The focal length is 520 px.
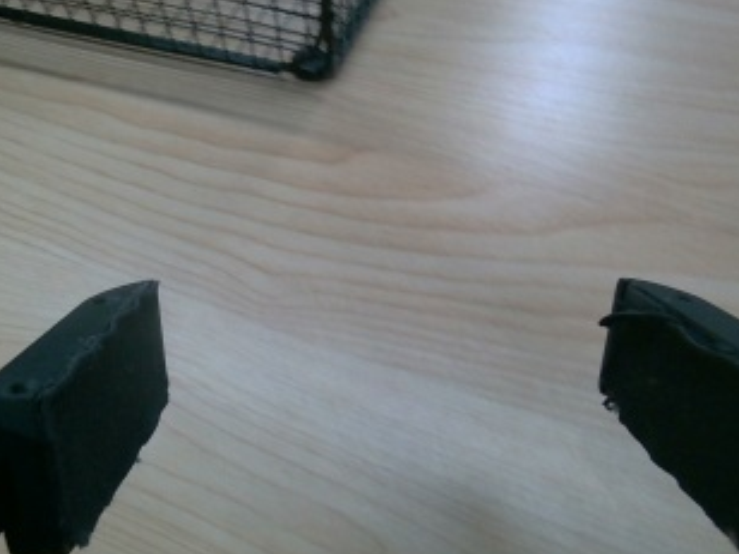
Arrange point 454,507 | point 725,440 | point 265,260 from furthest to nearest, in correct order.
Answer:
point 265,260, point 454,507, point 725,440

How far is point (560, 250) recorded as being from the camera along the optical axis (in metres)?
0.18

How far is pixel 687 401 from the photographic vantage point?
0.254ft

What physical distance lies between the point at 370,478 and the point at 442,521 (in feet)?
0.07

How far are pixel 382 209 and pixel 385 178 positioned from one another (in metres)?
0.01

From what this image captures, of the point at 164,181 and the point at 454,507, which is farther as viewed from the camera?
the point at 164,181

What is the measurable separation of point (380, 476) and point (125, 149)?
15.5cm

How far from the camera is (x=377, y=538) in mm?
130

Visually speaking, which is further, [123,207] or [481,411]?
[123,207]

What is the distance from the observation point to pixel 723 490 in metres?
0.07

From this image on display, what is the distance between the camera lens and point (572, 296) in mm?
172

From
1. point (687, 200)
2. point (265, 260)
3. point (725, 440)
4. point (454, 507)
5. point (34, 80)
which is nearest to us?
point (725, 440)

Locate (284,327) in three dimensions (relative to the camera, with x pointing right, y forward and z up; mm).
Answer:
(-27, 161, -16)

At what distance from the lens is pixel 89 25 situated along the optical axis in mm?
233

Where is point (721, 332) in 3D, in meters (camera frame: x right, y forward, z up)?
(0.049, 0.075, -0.008)

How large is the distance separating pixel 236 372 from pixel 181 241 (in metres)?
0.05

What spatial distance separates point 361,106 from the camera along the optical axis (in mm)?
218

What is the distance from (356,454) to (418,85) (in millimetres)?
158

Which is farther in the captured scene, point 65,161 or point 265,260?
point 65,161

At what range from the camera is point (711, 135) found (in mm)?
214

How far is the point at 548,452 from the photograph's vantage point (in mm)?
144

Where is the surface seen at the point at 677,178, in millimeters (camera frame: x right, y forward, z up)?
(115, 201, 37)

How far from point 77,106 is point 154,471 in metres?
0.16
